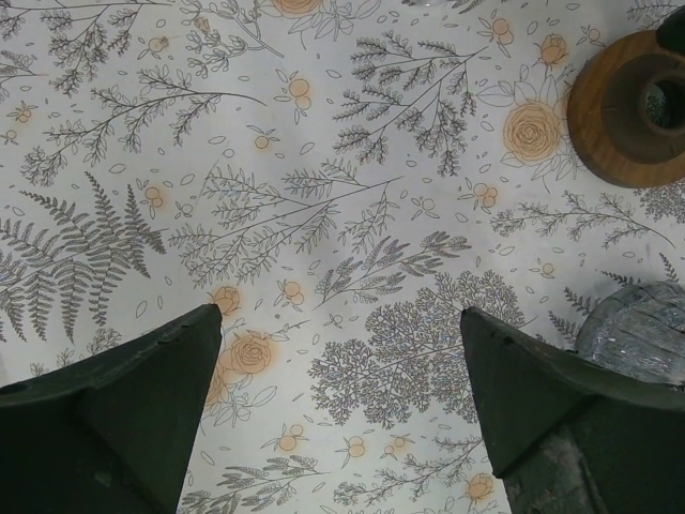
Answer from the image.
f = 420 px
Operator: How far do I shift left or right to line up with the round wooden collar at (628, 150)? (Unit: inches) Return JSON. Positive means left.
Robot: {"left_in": -7.3}
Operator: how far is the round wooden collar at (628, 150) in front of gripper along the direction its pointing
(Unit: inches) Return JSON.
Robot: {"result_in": 5.8}
